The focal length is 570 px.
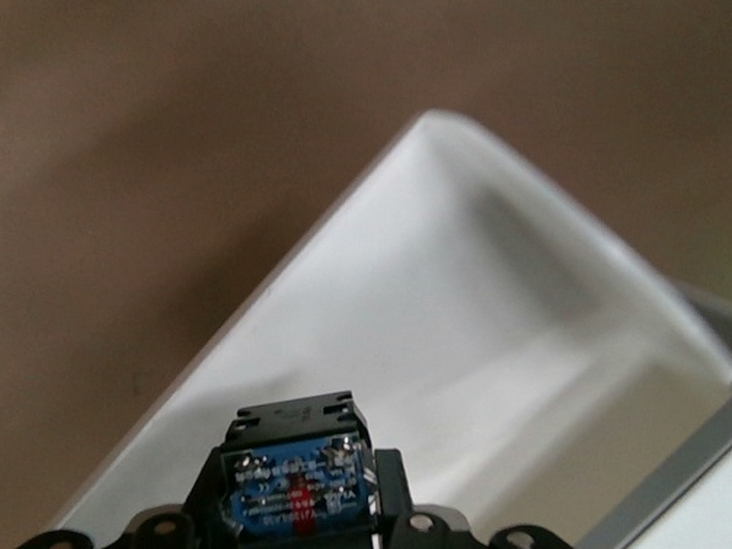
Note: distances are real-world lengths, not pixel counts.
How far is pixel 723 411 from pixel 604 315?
0.190 ft

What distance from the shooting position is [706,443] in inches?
6.73

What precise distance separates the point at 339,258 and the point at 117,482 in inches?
4.56

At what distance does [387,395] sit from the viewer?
221 millimetres

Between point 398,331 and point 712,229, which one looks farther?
point 712,229

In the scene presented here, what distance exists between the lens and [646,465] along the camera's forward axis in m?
0.203

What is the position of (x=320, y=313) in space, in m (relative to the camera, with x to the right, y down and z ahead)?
(-0.016, 0.014, 0.203)

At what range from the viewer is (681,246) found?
0.492 metres

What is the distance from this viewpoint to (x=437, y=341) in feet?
0.715

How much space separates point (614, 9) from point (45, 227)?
427 millimetres

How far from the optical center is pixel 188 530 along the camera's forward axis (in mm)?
114

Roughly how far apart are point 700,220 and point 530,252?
35.7 cm

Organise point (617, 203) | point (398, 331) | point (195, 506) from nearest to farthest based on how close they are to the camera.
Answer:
point (195, 506)
point (398, 331)
point (617, 203)

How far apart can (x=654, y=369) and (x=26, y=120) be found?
371mm

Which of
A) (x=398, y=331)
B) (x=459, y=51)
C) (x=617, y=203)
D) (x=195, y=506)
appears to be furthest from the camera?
(x=617, y=203)

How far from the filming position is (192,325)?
409mm

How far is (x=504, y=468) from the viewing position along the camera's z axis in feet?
0.788

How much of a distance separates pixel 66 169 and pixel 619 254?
33.0 cm

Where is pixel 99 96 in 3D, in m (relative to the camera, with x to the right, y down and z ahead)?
(-0.169, -0.113, 0.349)

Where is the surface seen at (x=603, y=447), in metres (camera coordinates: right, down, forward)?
(0.091, 0.067, 0.220)

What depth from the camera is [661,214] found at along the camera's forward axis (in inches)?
18.75

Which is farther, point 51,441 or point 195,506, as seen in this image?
point 51,441

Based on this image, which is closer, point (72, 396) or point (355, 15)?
point (355, 15)
